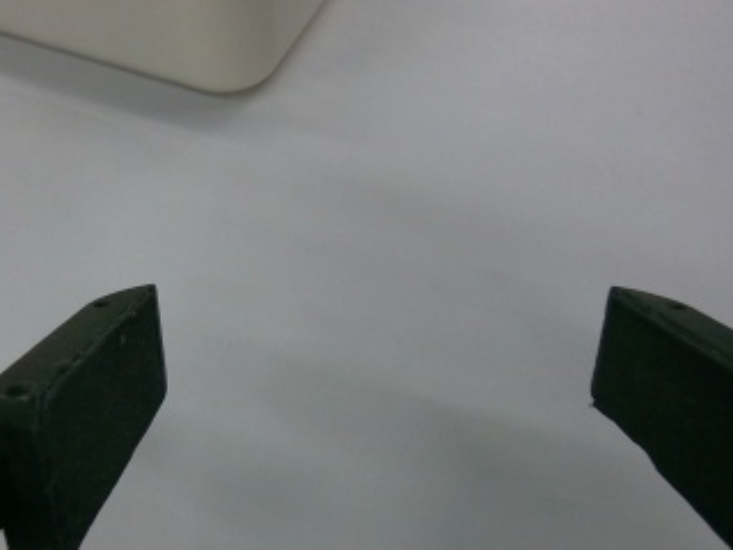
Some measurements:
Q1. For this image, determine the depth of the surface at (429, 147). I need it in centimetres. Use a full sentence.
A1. The surface at (429, 147) has a depth from the camera of 18.1 cm.

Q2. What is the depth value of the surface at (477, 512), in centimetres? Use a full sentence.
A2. In camera coordinates, the surface at (477, 512) has a depth of 11.7 cm.

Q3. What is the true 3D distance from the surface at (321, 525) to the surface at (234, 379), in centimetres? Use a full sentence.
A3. distance from the surface at (321, 525) to the surface at (234, 379) is roughly 4.2 cm

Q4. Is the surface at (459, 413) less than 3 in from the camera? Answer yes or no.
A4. no

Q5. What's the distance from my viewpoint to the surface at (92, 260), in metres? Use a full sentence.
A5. From the viewpoint of this photo, the surface at (92, 260) is 0.143 m away.

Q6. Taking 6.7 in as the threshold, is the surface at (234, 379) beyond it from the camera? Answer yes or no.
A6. no

